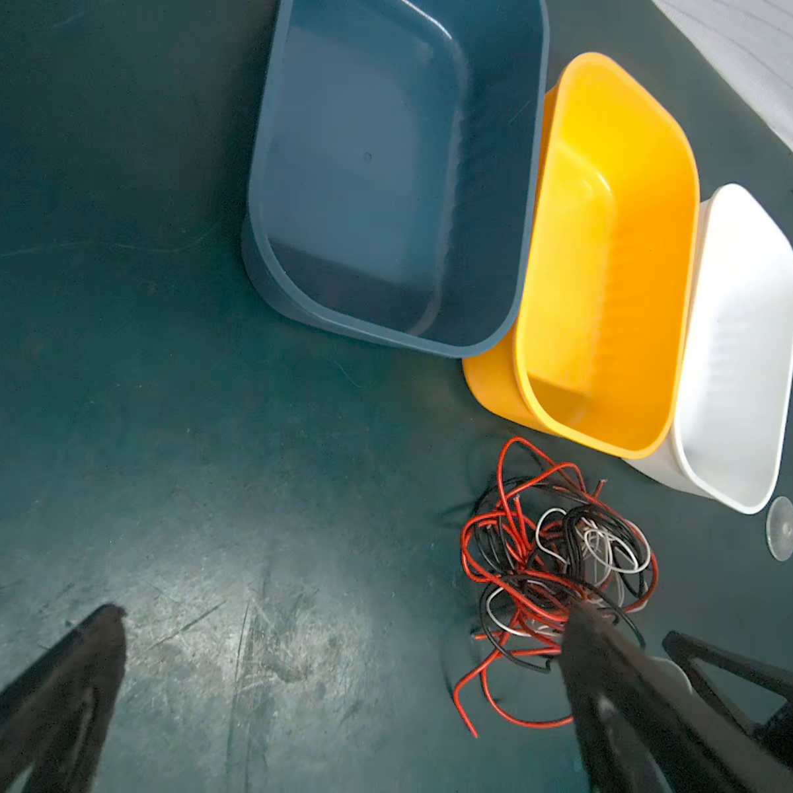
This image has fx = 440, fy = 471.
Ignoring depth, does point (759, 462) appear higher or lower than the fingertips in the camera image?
higher

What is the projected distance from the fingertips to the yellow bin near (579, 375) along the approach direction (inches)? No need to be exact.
11 inches

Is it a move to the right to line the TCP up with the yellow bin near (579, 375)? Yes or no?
yes

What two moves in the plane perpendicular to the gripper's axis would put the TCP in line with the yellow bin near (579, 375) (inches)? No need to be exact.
8 inches to the right, then 3 inches down

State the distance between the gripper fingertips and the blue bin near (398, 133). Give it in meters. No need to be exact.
0.29 meters

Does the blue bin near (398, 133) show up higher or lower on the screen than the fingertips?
higher

